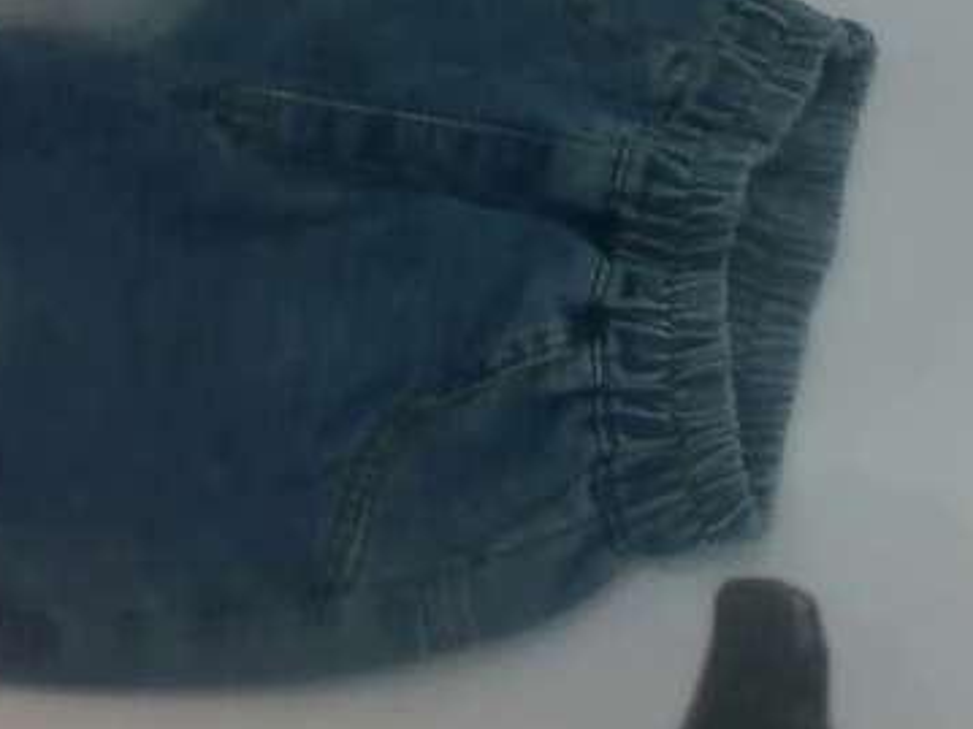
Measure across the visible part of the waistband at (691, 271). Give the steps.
Physical size ≈ 6.5 cm
Endpoints: (613, 254), (815, 298)
Size in pixels = √((815 - 613)² + (298 - 254)²) = 207 px
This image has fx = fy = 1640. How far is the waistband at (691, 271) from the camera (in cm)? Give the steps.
Depth = focal length · physical size / size in pixels = 1640 · 6.5 / 207 = 51.5 cm
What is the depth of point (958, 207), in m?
0.54
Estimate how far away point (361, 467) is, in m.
0.47
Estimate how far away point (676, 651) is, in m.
0.45
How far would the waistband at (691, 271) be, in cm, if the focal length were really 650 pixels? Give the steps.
Depth = focal length · physical size / size in pixels = 650 · 6.5 / 207 = 20.4 cm
